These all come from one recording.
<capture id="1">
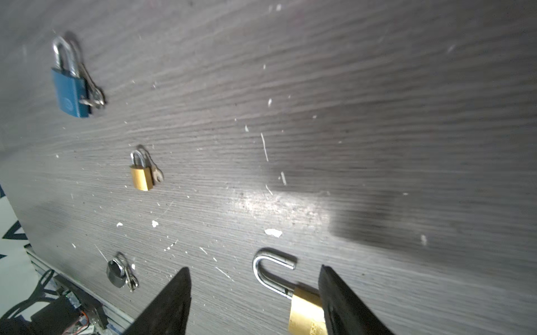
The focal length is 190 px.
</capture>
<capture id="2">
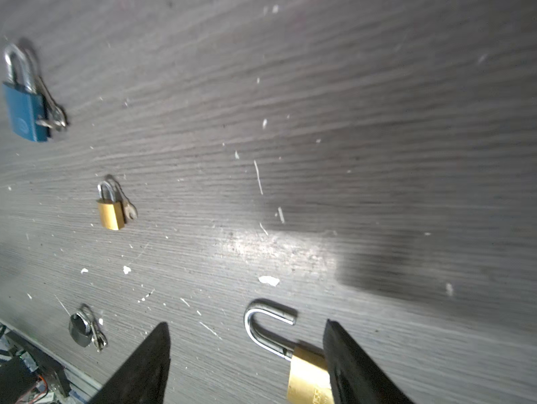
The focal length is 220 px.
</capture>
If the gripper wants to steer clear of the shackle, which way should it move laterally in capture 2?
Right.
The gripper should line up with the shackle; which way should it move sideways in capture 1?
Left.
